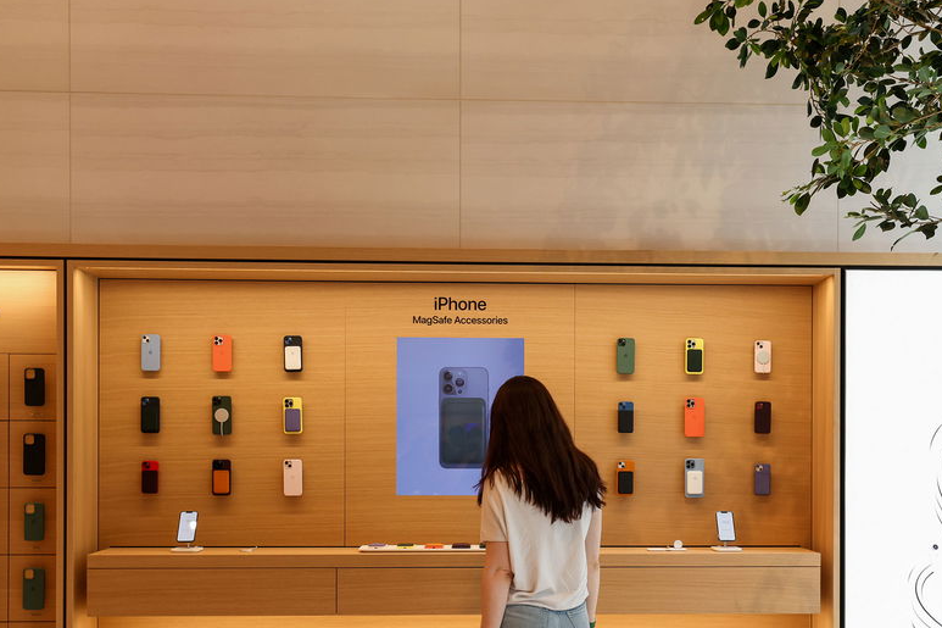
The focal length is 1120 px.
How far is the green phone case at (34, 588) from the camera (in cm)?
442.6
